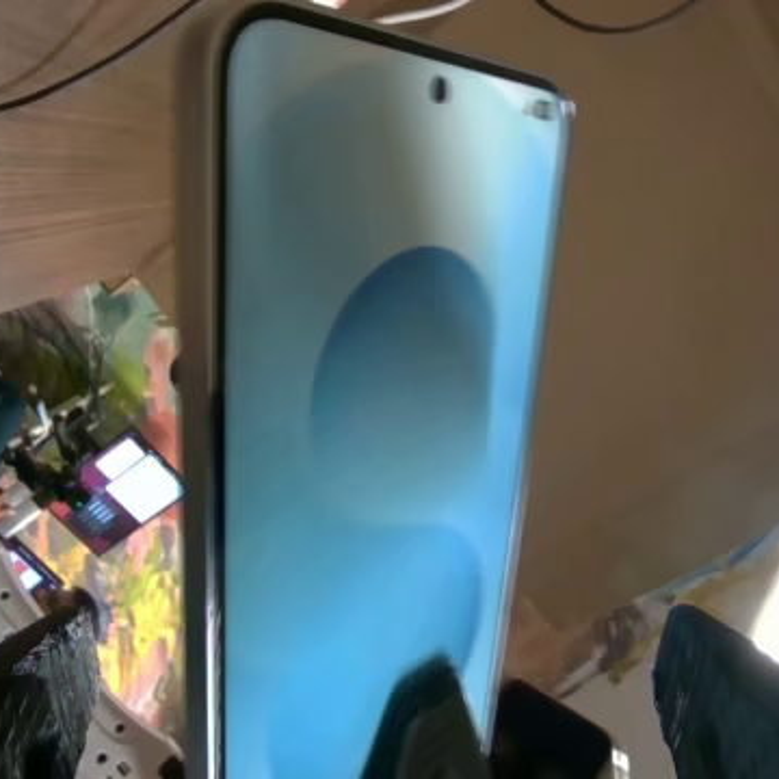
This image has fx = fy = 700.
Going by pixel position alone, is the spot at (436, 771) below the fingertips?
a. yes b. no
a.
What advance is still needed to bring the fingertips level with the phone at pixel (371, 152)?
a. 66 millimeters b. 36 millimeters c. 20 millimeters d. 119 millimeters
c.
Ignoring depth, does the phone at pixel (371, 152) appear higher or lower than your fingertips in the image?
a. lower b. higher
b.
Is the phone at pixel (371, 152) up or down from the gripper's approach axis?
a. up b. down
a.
